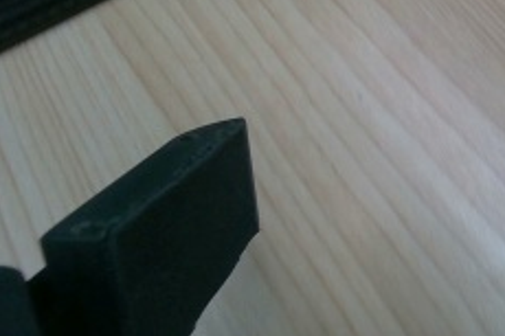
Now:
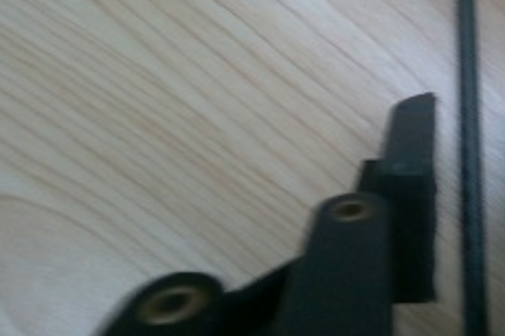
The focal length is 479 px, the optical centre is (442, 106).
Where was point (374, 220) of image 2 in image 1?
on the gripper
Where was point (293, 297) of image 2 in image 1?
on the gripper
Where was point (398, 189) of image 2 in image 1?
on the gripper
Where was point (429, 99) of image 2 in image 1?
on the gripper
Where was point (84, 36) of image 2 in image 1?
out of view
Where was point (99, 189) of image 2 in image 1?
out of view
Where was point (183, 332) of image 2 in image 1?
on the gripper
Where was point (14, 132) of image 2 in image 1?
out of view
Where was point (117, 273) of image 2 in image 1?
out of view
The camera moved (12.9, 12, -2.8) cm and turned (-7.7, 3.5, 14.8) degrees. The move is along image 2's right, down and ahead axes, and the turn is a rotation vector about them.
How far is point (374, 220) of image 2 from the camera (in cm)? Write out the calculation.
Same point in image 1: it moves with the camera, so can't triangulate
Estimated depth: about 6.5 cm
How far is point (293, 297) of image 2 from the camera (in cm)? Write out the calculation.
Same point in image 1: it moves with the camera, so can't triangulate
Estimated depth: about 5.3 cm
